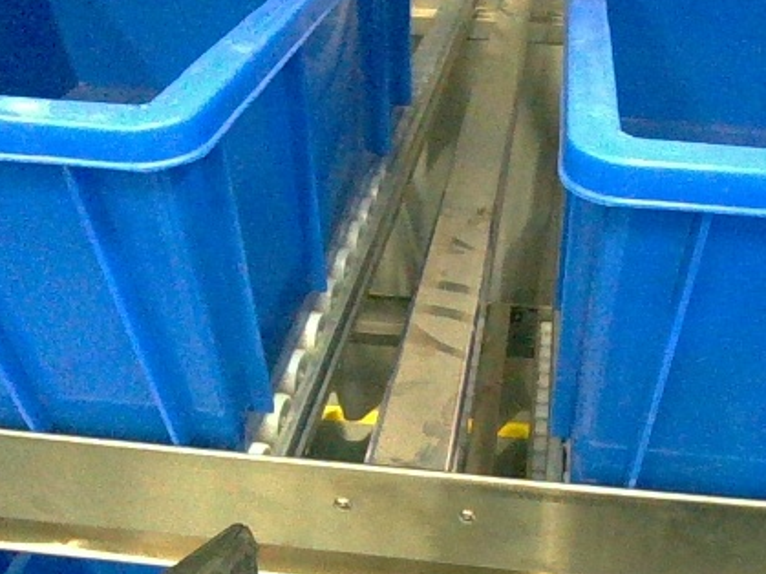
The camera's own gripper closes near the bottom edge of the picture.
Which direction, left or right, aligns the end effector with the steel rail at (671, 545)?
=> right
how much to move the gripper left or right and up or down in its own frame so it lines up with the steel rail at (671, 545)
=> 6.9cm to the right / 13.8cm down
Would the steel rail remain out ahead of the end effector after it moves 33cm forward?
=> nope
